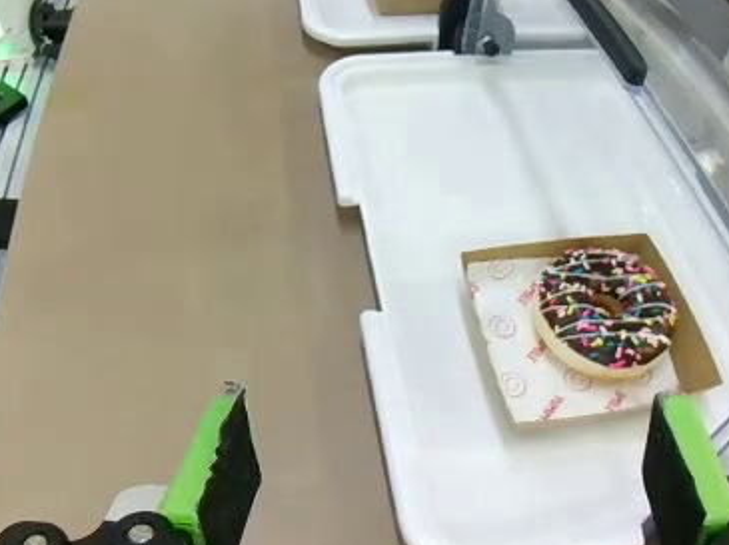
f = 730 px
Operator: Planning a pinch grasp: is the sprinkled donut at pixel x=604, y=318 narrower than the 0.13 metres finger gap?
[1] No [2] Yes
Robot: [2]
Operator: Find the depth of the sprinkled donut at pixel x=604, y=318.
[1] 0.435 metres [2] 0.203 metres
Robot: [1]
